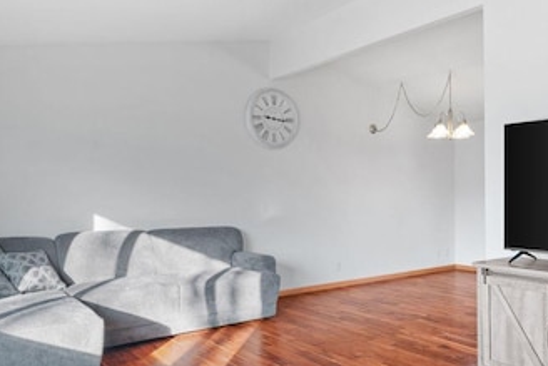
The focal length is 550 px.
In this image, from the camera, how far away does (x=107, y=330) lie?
14.6 feet

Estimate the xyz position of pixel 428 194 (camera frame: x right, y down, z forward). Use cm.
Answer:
(211, 16, 725)

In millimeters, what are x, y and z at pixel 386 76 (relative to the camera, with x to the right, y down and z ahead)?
(1362, -1276, 6476)

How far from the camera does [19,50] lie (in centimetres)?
512

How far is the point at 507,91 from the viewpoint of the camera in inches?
130

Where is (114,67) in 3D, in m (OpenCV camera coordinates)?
(-1.48, -1.09, 5.47)

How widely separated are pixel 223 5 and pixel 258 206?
233 cm

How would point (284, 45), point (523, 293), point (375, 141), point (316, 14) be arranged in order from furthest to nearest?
point (375, 141) → point (284, 45) → point (316, 14) → point (523, 293)

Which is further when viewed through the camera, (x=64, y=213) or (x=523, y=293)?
(x=64, y=213)

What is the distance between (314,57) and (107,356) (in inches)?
123

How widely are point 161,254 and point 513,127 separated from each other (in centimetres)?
347

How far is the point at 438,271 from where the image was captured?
7.25m

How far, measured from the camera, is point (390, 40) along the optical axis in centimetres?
429

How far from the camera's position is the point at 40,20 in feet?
14.2

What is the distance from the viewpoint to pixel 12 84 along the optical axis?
5.09 metres

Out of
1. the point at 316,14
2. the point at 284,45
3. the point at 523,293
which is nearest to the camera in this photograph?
the point at 523,293

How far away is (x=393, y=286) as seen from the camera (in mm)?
6391

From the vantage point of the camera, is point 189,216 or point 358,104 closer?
point 189,216

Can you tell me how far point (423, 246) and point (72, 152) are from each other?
14.5ft

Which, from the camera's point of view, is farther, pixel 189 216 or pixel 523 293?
pixel 189 216

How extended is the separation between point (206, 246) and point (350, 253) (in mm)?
1926

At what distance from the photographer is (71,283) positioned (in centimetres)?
484

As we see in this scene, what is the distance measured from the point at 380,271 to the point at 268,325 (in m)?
2.37
